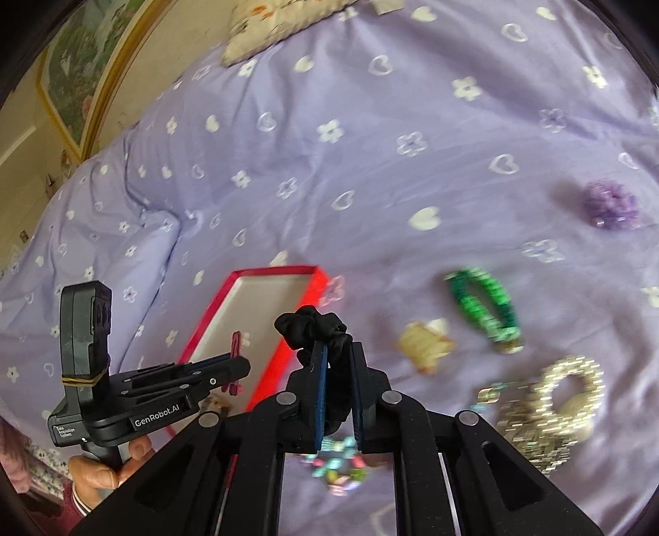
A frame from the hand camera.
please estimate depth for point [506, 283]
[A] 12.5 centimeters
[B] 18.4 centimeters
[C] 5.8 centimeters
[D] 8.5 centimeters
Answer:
B
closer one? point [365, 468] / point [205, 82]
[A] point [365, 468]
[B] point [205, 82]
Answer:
A
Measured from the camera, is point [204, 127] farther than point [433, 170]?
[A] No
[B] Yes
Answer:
B
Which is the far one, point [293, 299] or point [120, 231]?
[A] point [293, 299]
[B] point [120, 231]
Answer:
B
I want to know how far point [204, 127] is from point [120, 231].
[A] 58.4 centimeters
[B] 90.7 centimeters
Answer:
A
